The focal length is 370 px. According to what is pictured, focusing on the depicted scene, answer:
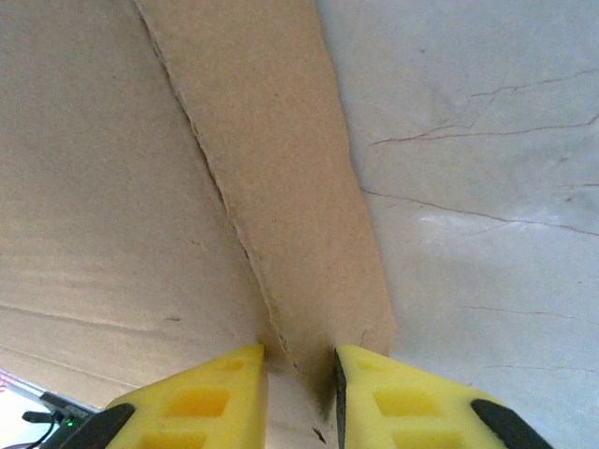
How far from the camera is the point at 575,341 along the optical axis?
109 millimetres

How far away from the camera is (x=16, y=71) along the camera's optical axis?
0.096 meters

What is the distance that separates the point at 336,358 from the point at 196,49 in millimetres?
71

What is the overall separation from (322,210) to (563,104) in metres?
0.058

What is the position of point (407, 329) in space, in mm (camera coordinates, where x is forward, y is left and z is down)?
(137, -42, 39)

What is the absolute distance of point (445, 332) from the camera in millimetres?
130

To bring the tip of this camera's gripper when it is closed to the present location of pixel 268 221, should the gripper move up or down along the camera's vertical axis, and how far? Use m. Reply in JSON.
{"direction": "up", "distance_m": 0.036}

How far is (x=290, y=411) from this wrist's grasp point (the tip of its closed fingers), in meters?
0.018

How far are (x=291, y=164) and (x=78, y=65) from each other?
0.052 metres

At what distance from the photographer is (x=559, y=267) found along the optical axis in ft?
0.324

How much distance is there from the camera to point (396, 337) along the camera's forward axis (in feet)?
0.467

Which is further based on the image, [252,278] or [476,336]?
[476,336]

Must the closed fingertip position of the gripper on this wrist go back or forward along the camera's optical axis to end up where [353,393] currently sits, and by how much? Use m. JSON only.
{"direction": "back", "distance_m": 0.026}

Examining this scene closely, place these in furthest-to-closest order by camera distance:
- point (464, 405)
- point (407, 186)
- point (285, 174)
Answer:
point (407, 186)
point (285, 174)
point (464, 405)

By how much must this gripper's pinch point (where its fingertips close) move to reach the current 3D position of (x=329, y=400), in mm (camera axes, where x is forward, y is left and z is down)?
(4, -8, 11)

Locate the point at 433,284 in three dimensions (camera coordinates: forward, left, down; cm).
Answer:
(12.1, -4.6, 1.9)

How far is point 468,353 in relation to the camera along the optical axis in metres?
0.130

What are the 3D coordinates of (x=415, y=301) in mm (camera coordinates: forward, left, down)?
(128, -42, 27)

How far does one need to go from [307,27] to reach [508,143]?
0.183ft

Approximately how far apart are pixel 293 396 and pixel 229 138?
0.217 feet

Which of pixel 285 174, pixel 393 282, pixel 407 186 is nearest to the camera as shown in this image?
pixel 285 174

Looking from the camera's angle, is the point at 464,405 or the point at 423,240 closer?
the point at 464,405

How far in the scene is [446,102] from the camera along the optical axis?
0.089m

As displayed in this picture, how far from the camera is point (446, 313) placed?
0.125 metres

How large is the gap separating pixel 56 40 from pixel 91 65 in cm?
1.2

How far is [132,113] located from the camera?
0.078 metres
